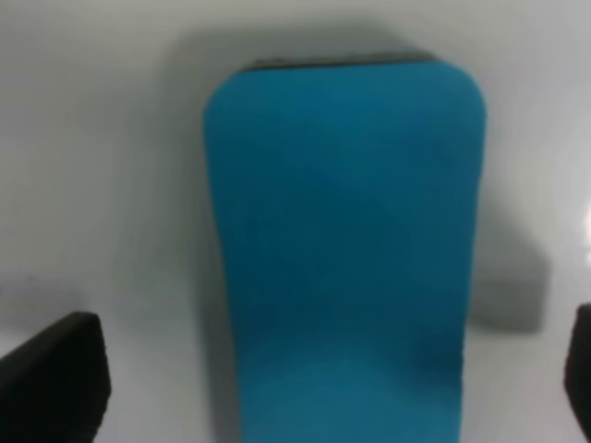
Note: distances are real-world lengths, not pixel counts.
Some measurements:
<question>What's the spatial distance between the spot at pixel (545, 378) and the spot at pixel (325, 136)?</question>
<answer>8.4 cm</answer>
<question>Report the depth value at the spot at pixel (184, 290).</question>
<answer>I'd estimate 12.8 cm.</answer>
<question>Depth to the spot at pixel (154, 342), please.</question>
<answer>Looks like 13.2 cm.</answer>
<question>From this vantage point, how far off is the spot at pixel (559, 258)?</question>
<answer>Estimated at 13.0 cm.</answer>
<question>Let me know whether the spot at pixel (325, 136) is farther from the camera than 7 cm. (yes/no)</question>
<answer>Yes.</answer>
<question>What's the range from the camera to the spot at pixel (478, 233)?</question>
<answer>Close to 12.8 cm.</answer>
